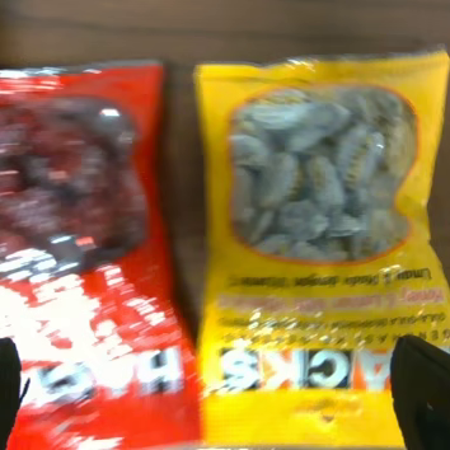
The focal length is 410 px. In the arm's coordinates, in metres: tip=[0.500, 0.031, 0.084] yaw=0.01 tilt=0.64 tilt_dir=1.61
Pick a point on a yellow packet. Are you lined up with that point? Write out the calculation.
Yellow packet: at (326, 285)
Spot straight below the gripper: (203, 342)
Error right in the picture ≈ 0.047 m
Error up in the picture ≈ 0.024 m
Picture right, in the arm's axes = (cos(yaw), sin(yaw)) = (cos(0.01), sin(0.01)) = (1.000, 0.010)
Picture up, in the arm's axes = (-sin(yaw), cos(yaw)) = (-0.010, 1.000)
Move = error right × picture right + error up × picture up = 0.047 × (1.000, 0.010) + 0.024 × (-0.010, 1.000) = (0.047, 0.024) m
Target = tip + move = (0.500, 0.031) + (0.047, 0.024) = (0.547, 0.055) m
Distance to move = √(0.047² + 0.024²) = 0.053 m
Lined up (within 0.02 m)? 0.053 ≥ 0.02, so no
